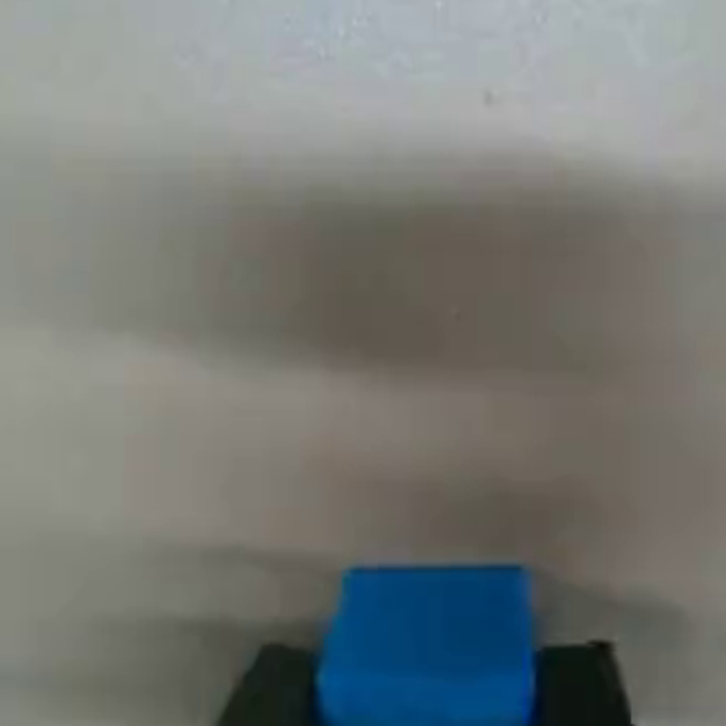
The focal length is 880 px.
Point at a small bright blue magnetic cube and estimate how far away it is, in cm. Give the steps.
Location: (428, 675)
Opposite edges: (322, 705), (530, 705)
Span in the image = 530 − 322 = 208 px
Real span ≈ 3.0 cm
Depth = focal length × real span ÷ span in the image = 880 × 3.0 ÷ 208 = 12.7 cm
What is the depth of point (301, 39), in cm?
13.6
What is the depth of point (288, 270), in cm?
14.7
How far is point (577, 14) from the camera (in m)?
0.136
